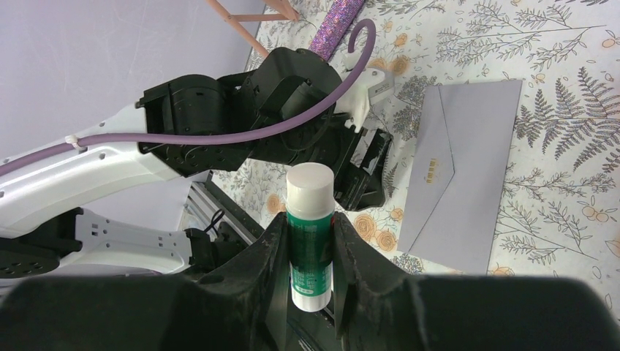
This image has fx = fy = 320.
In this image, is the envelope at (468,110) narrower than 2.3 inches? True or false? false
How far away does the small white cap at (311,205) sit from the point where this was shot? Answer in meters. 0.116 meters
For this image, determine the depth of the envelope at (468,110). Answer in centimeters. 37.7 centimeters
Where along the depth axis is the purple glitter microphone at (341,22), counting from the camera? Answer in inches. 20.1 inches
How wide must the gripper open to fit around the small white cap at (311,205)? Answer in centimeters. 1.7 centimeters
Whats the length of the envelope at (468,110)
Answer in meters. 0.218 meters
